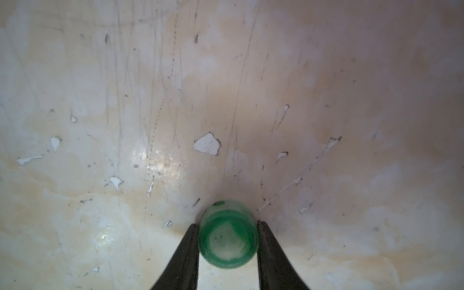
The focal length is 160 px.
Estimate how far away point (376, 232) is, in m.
0.098
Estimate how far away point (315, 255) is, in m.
0.102
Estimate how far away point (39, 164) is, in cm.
8.9
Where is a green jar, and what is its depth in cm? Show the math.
Pixel: (228, 236)
Endpoints: (199, 234), (257, 234)
Span in the image = 257 - 199 = 58 px
Actual span ≈ 3.1 cm
Distance = focal length · actual span / span in the image = 160 · 3.1 / 58 = 8.6 cm
